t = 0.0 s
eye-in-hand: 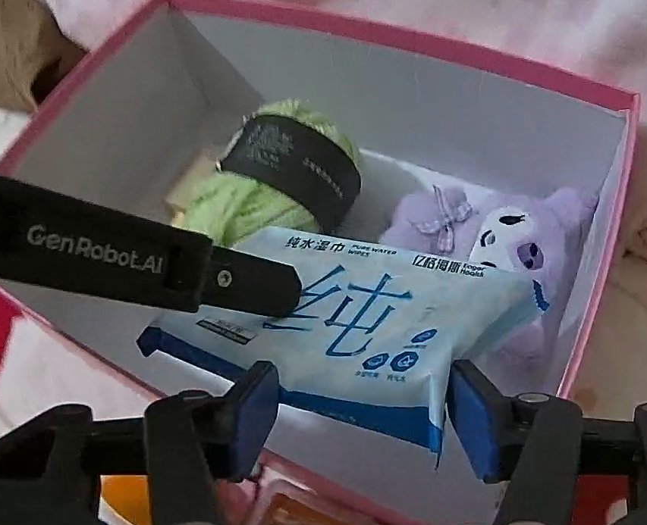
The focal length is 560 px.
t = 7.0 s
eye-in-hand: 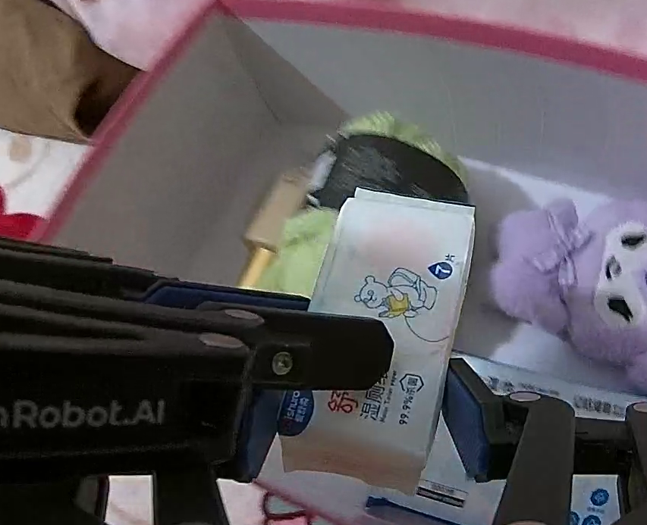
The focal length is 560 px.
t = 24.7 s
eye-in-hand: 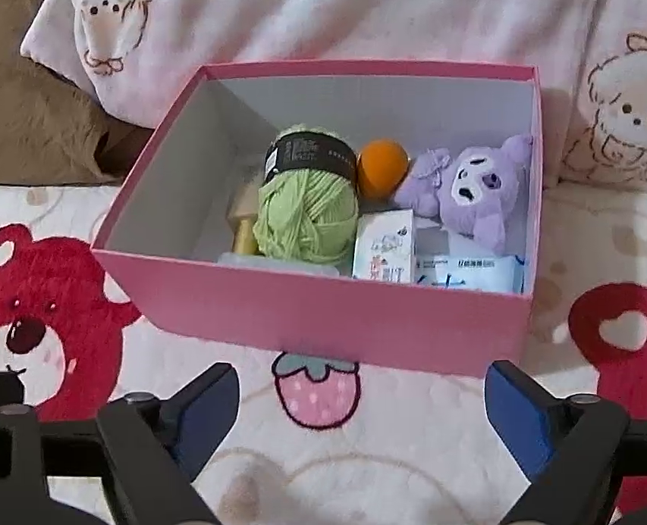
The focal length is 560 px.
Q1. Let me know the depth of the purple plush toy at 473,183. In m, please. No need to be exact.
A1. 0.42 m

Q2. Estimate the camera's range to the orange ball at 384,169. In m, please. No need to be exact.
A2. 0.44 m

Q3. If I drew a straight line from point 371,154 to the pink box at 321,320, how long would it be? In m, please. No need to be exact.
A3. 0.16 m

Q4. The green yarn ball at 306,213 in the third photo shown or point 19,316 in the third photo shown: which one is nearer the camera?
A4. the green yarn ball at 306,213 in the third photo shown

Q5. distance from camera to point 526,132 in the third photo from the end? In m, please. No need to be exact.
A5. 0.27 m

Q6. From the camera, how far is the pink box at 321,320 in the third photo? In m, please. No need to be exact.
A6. 0.35 m

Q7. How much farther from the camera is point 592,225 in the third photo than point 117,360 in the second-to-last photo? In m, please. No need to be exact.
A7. 0.35 m

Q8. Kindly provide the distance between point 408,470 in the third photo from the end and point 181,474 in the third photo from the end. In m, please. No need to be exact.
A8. 0.21 m

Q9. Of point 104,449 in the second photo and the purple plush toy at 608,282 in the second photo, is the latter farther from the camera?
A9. yes

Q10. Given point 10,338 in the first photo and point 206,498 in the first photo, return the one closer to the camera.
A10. point 206,498 in the first photo

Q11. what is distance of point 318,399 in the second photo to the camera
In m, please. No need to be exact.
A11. 0.14 m

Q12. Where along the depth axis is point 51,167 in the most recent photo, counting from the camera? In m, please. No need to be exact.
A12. 0.55 m

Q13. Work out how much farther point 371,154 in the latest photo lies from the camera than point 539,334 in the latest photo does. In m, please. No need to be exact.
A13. 0.07 m

